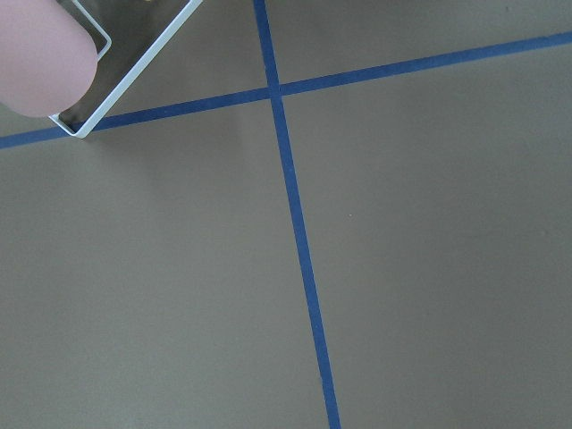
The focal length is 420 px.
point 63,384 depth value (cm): 36.6
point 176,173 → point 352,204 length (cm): 15.4
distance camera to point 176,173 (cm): 35.8
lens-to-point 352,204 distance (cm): 35.8
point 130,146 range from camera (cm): 35.7
